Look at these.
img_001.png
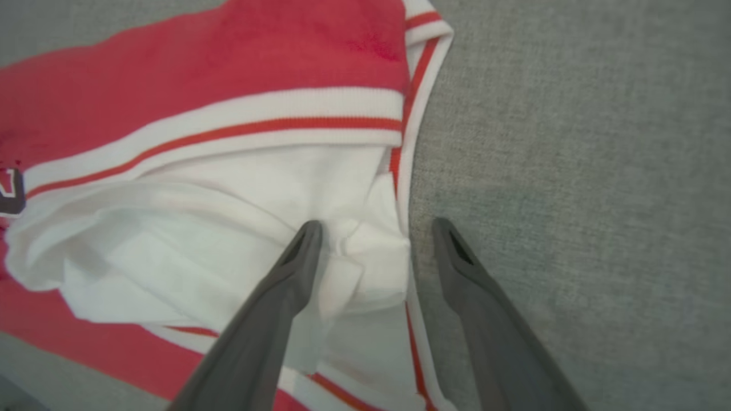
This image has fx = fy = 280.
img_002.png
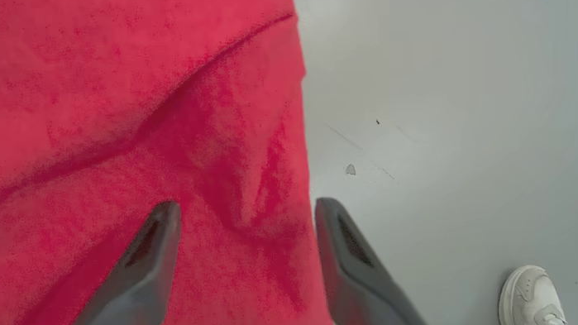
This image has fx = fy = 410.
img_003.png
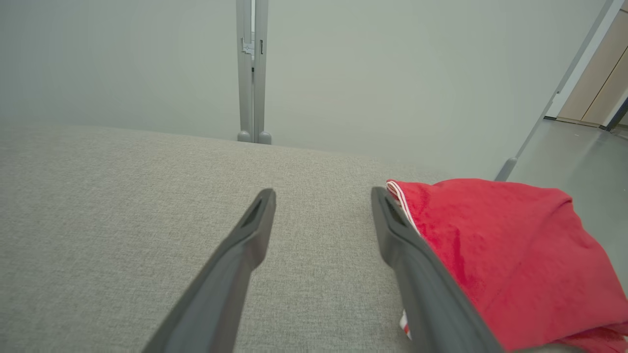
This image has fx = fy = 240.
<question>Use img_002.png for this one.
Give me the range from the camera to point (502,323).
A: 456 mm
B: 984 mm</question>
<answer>B</answer>
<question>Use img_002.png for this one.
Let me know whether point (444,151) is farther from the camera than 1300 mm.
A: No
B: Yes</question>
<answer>A</answer>
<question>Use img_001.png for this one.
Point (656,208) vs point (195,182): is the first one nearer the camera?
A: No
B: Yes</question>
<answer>B</answer>
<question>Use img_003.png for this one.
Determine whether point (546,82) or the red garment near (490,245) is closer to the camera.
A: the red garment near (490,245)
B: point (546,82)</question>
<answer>A</answer>
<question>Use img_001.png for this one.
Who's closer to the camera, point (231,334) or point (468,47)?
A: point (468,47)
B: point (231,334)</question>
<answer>B</answer>
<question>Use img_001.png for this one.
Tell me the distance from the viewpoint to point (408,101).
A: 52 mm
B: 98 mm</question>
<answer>B</answer>
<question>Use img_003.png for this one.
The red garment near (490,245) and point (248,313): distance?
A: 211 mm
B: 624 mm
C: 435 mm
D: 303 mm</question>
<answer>A</answer>
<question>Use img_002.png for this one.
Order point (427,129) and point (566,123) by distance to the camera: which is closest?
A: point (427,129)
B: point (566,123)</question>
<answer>A</answer>
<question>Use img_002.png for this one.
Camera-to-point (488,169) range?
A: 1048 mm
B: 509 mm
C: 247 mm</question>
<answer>A</answer>
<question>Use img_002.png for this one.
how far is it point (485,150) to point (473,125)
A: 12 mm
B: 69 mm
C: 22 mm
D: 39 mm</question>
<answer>B</answer>
